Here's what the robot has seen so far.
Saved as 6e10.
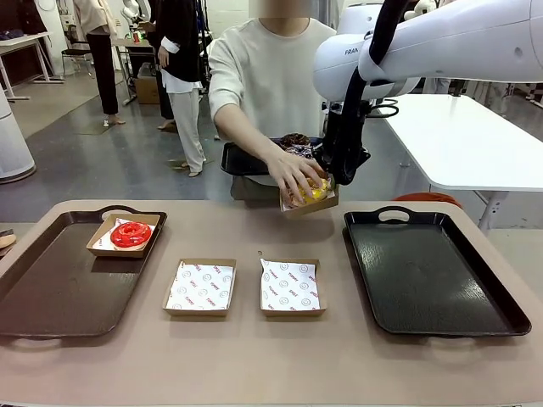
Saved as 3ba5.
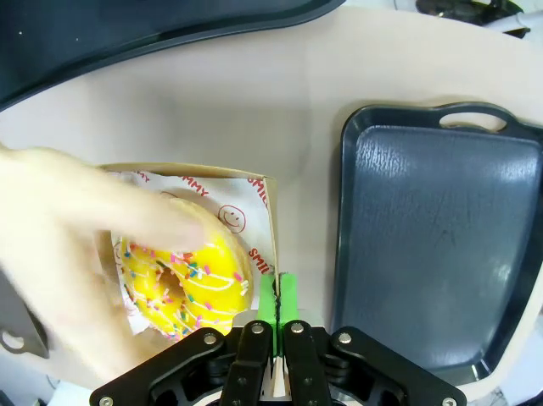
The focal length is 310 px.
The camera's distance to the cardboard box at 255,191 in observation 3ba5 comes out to 14 cm.
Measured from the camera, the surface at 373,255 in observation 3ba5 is 32 cm away.
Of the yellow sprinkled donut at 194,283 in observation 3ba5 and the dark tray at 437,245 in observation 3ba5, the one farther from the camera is the dark tray.
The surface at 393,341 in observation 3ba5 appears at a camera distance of 36 cm.
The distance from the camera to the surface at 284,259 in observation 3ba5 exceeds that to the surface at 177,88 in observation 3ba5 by 5 cm.
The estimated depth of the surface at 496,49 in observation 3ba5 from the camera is 24 cm.
